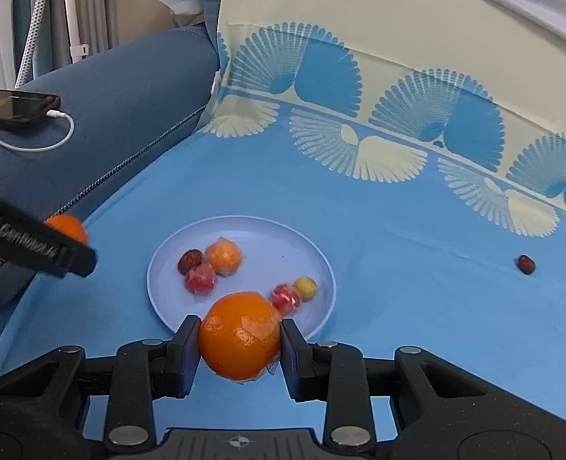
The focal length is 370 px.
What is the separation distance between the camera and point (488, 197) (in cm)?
62.3

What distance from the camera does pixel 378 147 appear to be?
2.263 feet

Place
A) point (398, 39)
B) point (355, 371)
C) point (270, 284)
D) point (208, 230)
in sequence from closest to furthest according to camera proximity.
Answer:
point (355, 371) < point (270, 284) < point (208, 230) < point (398, 39)

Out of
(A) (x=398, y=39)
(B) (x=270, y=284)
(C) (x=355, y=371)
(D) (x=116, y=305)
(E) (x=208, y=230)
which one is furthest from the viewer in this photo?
(A) (x=398, y=39)

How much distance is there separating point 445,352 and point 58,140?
1.627ft

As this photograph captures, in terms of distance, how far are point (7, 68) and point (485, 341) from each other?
1.314 m

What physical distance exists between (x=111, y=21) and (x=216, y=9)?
0.484 m

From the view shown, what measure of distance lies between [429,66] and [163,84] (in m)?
0.482

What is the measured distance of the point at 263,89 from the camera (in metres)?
0.719

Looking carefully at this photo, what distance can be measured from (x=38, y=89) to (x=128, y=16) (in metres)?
0.714

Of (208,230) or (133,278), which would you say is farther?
(208,230)

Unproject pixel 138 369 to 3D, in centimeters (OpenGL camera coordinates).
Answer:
(-3.3, -3.2, -7.8)

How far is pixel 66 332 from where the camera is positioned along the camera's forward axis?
32.6cm

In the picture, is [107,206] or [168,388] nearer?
[168,388]

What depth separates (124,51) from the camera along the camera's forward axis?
570 mm

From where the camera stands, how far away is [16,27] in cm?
71.7

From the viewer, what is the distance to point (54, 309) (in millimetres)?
341

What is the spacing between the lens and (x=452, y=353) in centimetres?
37.1

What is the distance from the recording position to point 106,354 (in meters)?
0.320

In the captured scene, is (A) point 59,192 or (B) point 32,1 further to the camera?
(B) point 32,1

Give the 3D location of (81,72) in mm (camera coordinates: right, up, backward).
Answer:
(-296, 241, -472)

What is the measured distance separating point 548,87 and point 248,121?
0.614 metres

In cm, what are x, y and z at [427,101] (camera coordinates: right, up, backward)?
(28.0, 24.5, -65.5)
